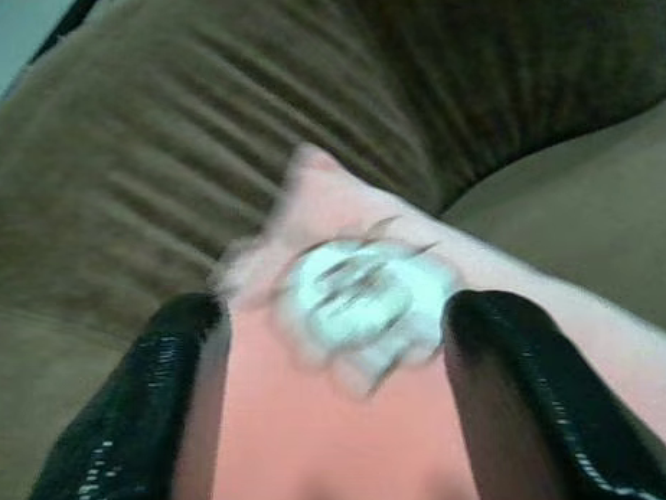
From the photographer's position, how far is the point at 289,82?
57.3cm

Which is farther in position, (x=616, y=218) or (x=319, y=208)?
(x=616, y=218)

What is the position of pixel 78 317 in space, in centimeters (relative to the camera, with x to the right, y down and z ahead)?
(-19.0, 5.1, 42.8)

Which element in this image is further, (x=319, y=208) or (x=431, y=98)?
(x=431, y=98)

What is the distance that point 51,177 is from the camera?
469 millimetres

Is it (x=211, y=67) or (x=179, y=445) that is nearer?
(x=179, y=445)

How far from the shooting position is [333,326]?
0.28 meters

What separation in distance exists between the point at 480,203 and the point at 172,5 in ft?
1.25

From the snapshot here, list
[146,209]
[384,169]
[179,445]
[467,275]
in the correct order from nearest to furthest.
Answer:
1. [179,445]
2. [467,275]
3. [146,209]
4. [384,169]

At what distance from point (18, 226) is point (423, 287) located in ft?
1.09

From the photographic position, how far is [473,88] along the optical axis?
634 millimetres

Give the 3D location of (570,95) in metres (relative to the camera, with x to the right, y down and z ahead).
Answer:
(0.249, -0.162, 0.645)

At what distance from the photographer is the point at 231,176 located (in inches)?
20.93

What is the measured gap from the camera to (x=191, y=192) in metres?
0.51

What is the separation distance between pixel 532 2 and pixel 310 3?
0.21 meters

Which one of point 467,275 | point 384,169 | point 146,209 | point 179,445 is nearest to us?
point 179,445

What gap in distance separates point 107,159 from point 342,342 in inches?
12.37

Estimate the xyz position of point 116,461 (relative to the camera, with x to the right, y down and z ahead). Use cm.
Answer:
(-2.2, 2.2, 5.9)

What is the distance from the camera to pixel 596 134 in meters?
0.66

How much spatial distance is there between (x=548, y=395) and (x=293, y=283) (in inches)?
8.89

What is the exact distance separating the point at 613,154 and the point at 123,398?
645mm

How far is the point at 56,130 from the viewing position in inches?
19.20

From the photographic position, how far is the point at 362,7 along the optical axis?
1.964 feet
